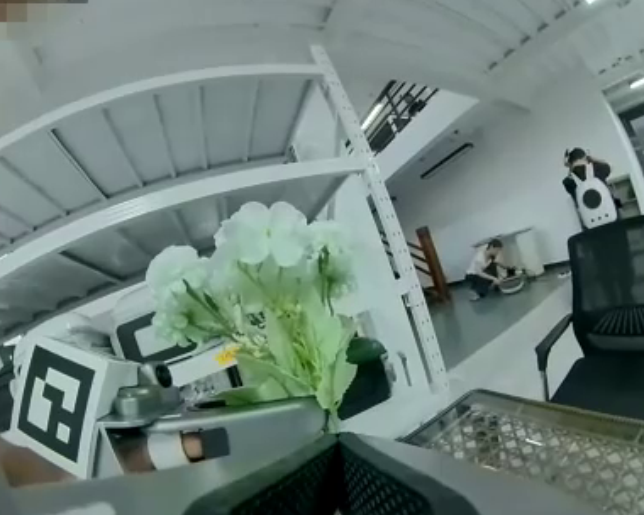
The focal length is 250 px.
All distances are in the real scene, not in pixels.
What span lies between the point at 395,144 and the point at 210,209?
3.970m

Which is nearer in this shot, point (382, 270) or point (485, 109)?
point (382, 270)

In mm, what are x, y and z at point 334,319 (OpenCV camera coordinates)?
(8, 39, 158)

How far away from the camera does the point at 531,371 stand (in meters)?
1.510

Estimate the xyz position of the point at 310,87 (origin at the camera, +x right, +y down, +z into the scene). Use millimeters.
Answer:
(-52, -693, 986)

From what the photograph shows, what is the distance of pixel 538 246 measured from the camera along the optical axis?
10.276 ft

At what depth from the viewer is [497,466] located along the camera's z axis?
319 millimetres

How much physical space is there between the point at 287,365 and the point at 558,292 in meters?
3.184

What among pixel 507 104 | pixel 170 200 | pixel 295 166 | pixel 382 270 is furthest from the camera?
pixel 507 104

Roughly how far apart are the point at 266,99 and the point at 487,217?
406.5cm

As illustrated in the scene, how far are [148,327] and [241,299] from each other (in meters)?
0.688

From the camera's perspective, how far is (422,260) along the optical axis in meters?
4.358

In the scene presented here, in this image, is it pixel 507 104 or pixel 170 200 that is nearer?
pixel 170 200

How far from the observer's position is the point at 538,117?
109.99 inches

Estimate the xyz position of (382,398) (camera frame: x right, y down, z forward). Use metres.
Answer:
(0.217, 0.509, 0.815)

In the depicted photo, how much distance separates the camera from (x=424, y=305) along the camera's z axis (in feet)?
2.562

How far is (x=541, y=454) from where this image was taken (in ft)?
0.945

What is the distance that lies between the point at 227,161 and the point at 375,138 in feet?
13.747

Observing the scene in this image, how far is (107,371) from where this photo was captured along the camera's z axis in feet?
0.330

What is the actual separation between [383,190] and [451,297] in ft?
11.865

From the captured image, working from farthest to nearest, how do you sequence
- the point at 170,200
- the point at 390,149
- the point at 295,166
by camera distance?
the point at 390,149 > the point at 295,166 > the point at 170,200

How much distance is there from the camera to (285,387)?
143 millimetres

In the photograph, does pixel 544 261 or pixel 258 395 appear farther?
pixel 544 261
